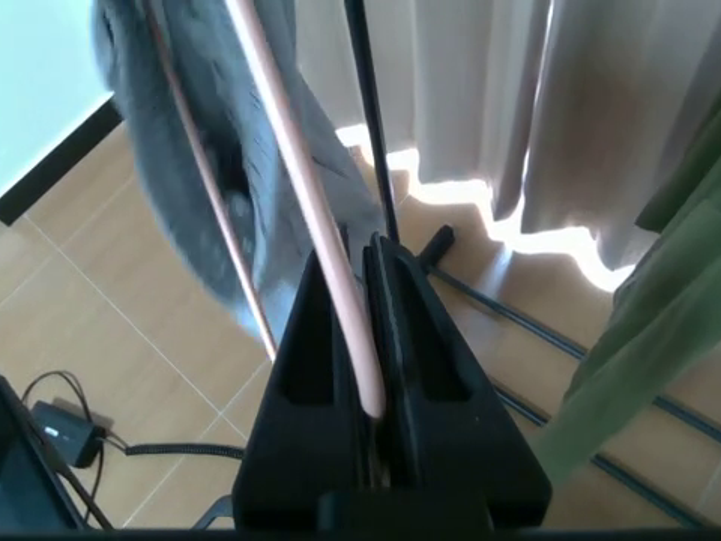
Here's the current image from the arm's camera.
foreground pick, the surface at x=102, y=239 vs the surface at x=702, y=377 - the surface at x=702, y=377
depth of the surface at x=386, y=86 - 105.7 centimetres
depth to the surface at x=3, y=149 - 142.0 centimetres
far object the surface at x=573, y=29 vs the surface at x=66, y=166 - the surface at x=66, y=166
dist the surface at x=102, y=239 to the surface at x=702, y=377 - 149.3 centimetres
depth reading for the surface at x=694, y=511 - 84.0 centimetres
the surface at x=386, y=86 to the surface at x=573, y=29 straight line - 43.4 centimetres
